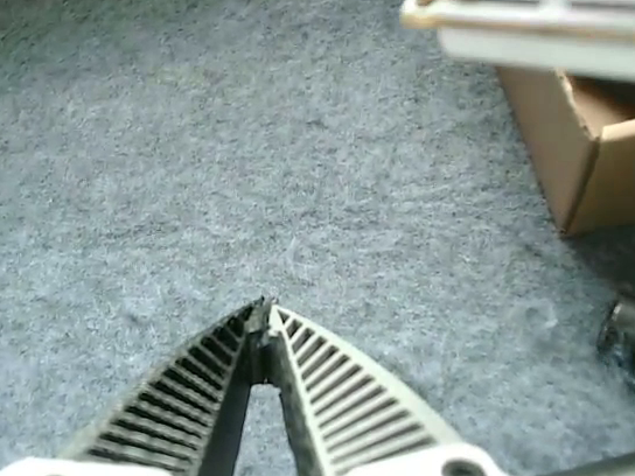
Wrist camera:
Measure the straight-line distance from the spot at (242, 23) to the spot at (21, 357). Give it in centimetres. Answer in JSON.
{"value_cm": 18.4}
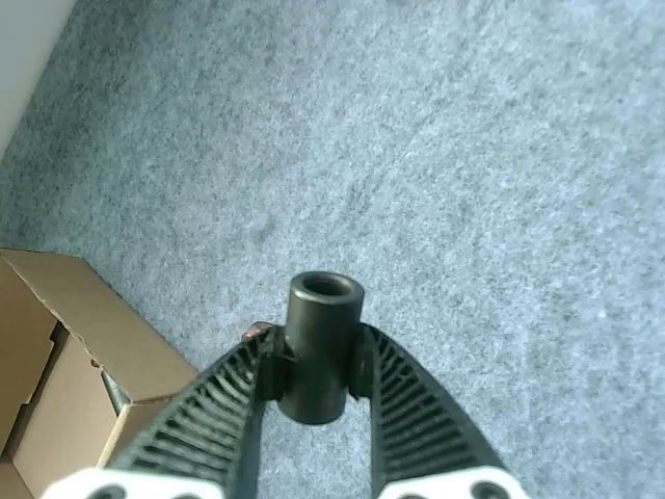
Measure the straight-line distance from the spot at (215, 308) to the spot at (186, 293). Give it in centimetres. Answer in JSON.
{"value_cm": 2.4}
